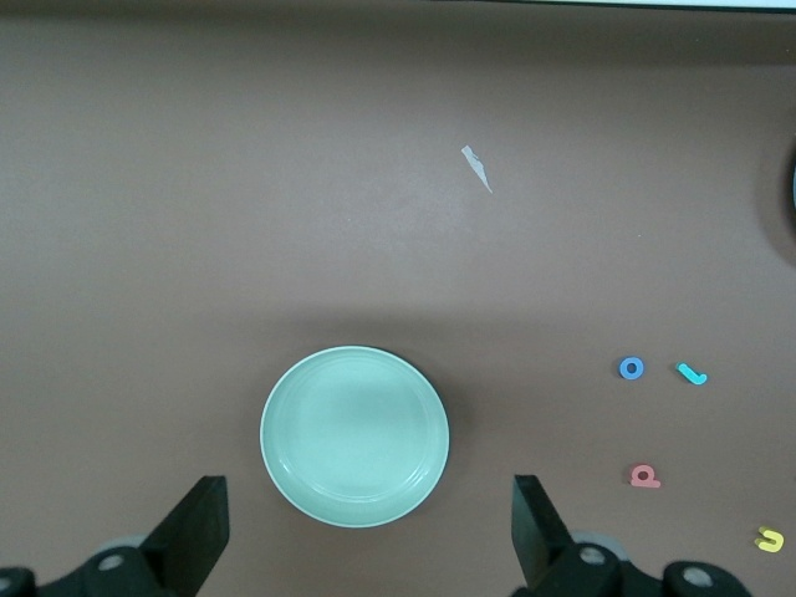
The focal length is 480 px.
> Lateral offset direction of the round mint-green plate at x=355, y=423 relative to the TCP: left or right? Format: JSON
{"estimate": "left"}
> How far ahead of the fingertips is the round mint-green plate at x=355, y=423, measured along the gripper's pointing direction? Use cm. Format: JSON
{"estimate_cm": 35.0}
